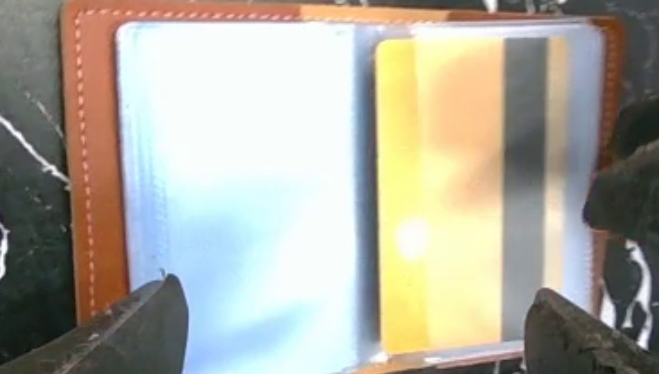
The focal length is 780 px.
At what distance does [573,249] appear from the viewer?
0.23 m

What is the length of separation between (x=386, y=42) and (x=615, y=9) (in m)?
0.09

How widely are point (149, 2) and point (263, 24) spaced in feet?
0.09

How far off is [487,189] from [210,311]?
82 mm

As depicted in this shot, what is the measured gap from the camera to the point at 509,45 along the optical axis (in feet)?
0.68

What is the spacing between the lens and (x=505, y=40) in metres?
0.21

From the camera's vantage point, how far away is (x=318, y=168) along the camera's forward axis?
0.661 ft

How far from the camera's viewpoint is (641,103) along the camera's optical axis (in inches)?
7.36

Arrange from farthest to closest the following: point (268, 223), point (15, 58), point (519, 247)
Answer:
point (519, 247), point (268, 223), point (15, 58)

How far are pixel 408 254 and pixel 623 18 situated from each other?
11.1cm

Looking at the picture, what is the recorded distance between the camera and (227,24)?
0.19 m

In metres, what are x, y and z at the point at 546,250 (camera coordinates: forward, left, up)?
(0.224, -0.064, -0.019)

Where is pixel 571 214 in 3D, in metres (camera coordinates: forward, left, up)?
(0.225, -0.071, -0.008)

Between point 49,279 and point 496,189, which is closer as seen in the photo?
point 49,279

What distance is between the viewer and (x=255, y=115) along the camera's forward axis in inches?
7.65

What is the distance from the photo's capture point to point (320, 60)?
0.654ft

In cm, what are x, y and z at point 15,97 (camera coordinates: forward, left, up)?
(17.8, 7.1, 2.0)

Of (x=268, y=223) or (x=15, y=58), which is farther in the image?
(x=268, y=223)

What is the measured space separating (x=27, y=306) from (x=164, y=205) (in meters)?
0.04

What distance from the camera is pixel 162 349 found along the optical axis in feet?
0.45

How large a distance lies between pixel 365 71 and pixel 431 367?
9.5 centimetres

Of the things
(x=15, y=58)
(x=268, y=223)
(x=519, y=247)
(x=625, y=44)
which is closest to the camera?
(x=15, y=58)

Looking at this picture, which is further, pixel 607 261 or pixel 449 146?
pixel 607 261
